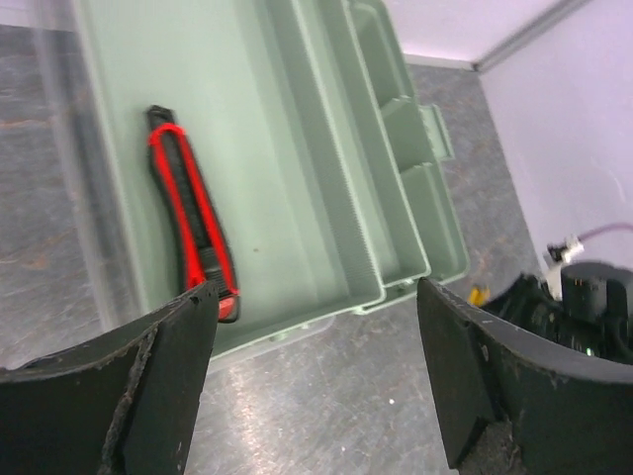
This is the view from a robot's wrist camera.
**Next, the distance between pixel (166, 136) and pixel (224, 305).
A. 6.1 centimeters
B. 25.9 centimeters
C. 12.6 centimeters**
C

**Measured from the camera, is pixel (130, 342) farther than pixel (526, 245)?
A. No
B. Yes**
A

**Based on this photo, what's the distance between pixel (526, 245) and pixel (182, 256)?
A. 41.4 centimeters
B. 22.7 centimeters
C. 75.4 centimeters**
C

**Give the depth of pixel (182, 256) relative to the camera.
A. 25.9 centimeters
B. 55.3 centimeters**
A

